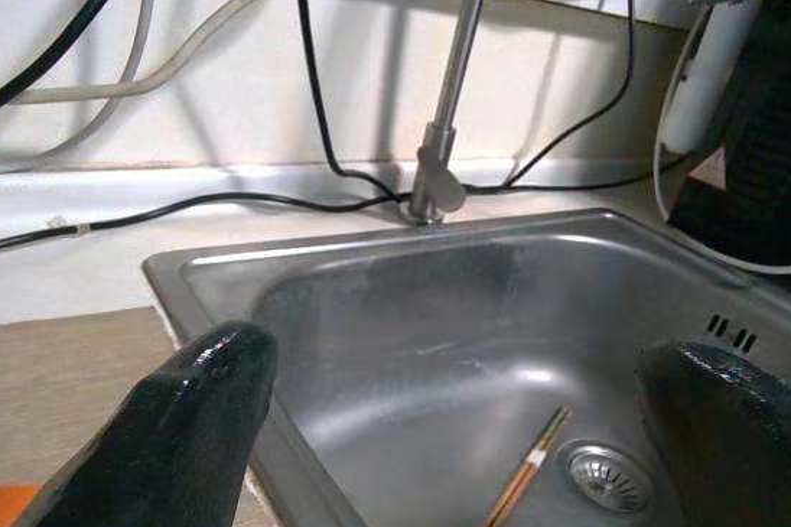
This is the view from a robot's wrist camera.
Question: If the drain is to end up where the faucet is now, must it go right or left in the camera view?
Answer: Left

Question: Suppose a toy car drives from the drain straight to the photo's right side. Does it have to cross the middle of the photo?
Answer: No

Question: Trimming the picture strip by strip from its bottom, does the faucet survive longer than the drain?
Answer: Yes

